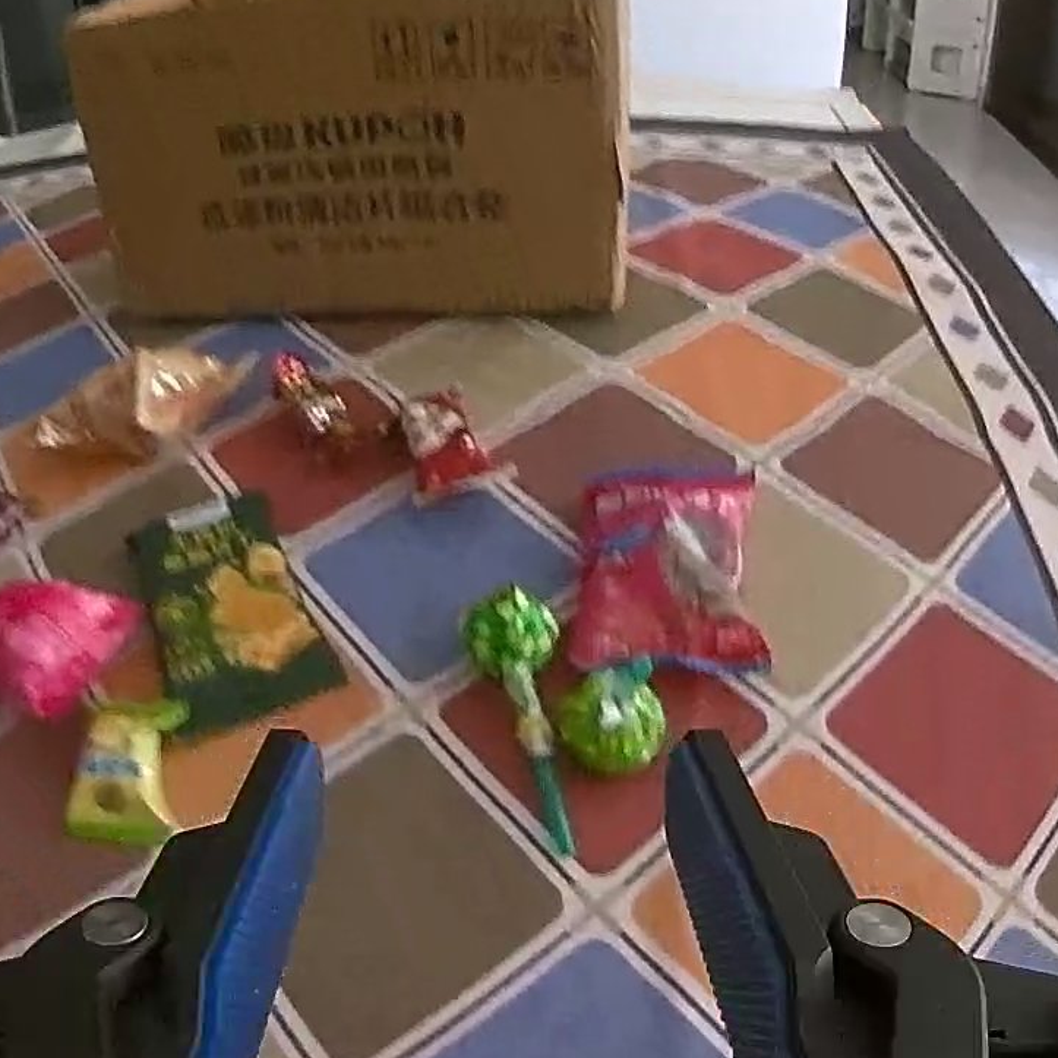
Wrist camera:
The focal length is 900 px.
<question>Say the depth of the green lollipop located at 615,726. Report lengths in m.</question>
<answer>0.212 m</answer>
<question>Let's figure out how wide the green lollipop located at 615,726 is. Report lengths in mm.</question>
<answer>26 mm</answer>
